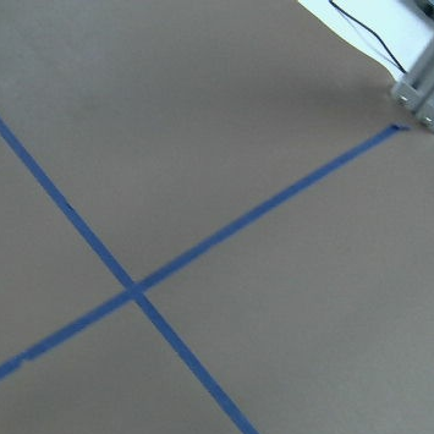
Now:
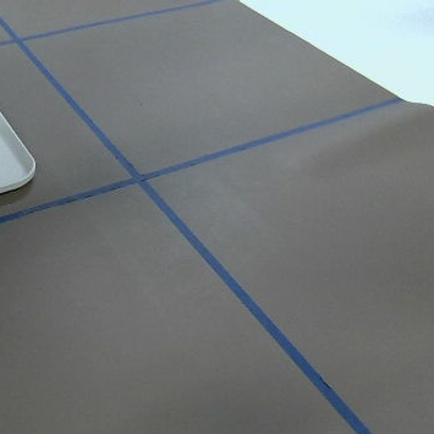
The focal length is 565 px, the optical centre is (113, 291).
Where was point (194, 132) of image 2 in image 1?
out of view
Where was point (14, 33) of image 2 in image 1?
out of view
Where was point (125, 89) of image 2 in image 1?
out of view
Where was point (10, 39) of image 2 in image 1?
out of view
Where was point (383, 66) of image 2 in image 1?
out of view
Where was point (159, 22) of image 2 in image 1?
out of view
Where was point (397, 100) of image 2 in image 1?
out of view
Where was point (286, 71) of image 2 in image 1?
out of view
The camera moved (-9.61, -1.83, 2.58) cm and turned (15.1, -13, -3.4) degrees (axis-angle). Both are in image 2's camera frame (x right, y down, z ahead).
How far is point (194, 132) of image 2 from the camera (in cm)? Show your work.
Match in image 1: out of view, so can't triangulate
Depth ≈ 70.1 cm
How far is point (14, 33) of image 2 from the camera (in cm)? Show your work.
Match in image 1: out of view, so can't triangulate
Depth ≈ 89.8 cm
